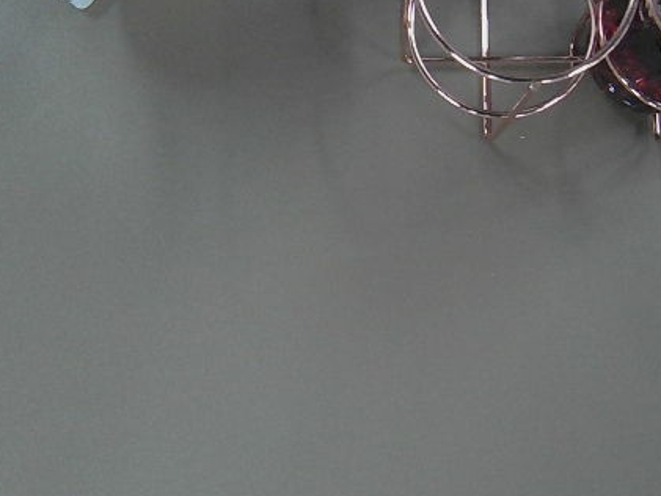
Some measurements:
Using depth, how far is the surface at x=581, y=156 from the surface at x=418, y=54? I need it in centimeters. My estimate is 10.4 centimeters.
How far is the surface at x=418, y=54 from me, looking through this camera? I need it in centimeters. Around 34.3 centimeters.
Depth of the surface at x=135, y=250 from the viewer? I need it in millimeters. That's 386 millimeters.
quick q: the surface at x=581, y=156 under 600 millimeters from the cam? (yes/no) yes
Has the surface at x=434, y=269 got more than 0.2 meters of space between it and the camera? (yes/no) yes
